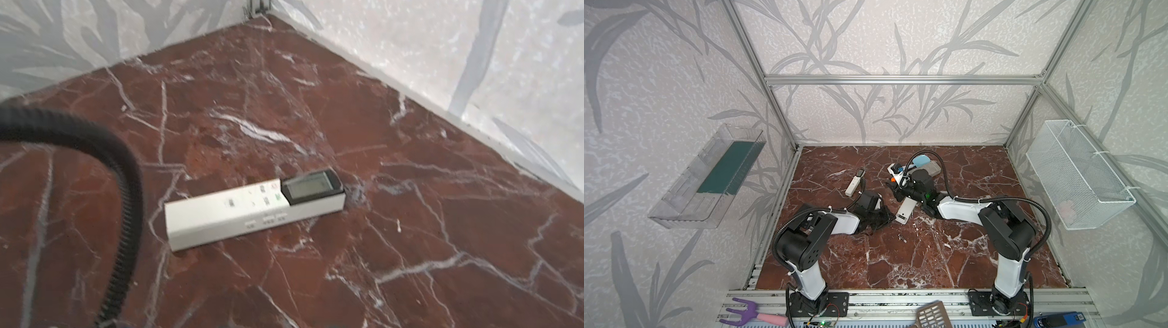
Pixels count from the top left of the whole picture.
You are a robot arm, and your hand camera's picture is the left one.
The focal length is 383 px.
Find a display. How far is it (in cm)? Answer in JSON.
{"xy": [311, 187], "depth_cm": 33.4}
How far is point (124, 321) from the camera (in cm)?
27.2
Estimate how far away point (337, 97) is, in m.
0.47
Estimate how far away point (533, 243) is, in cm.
32.5
